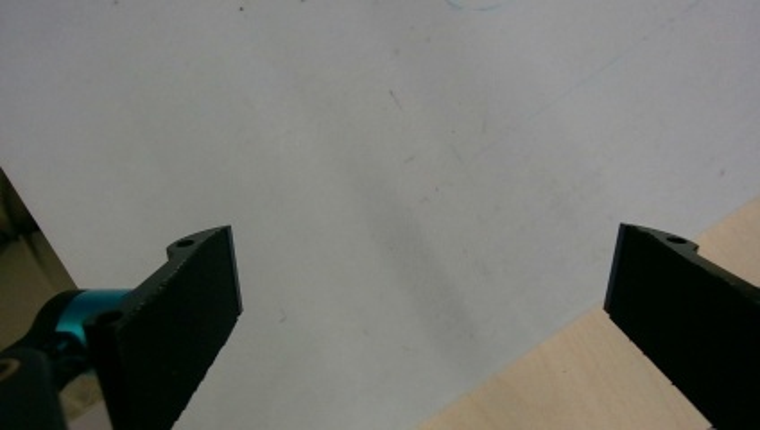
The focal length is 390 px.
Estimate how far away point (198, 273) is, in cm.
8.1
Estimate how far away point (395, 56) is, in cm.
25.1
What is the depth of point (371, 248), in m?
0.248
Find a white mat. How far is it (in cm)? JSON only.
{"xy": [375, 135], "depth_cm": 25.0}
